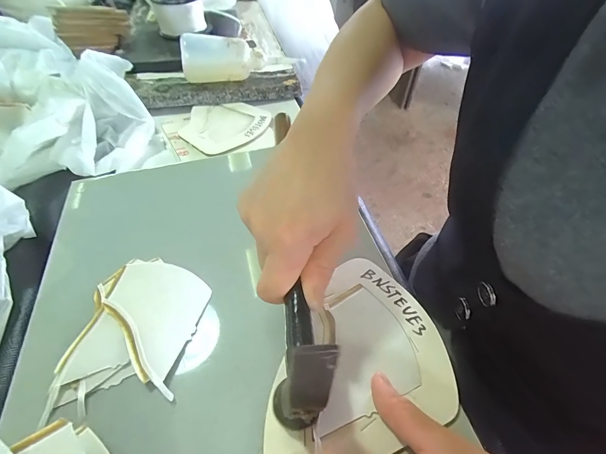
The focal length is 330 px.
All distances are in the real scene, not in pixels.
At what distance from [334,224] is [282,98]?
0.386m

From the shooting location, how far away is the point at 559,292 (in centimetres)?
16.4

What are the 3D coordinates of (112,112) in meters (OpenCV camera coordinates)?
(-0.250, -0.151, 0.436)

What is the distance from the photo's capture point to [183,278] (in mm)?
281

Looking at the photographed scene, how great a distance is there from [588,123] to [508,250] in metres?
0.073

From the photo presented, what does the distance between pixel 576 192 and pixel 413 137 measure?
6.117 ft

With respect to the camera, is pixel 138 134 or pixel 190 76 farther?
pixel 190 76

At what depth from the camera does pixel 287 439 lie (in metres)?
0.201

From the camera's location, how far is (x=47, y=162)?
0.378 meters

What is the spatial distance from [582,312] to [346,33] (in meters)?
0.292

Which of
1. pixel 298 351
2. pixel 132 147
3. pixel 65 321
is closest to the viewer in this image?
pixel 298 351

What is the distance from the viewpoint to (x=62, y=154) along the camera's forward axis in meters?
0.382

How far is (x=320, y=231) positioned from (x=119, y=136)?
1.200 ft

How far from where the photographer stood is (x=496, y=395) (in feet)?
0.875

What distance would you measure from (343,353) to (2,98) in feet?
1.903

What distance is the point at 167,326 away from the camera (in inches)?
9.84

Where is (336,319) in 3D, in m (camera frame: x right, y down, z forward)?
(0.026, 0.070, 0.252)

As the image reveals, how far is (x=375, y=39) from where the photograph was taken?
30.3cm

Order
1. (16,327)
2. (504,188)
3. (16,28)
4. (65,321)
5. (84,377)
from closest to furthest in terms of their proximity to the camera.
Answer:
(504,188) < (84,377) < (16,327) < (65,321) < (16,28)

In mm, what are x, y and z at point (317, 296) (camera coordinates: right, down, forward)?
(8, 42, 199)

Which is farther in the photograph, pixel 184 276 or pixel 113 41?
pixel 113 41

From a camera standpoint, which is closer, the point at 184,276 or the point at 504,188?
the point at 504,188

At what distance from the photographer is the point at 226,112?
50.0 cm
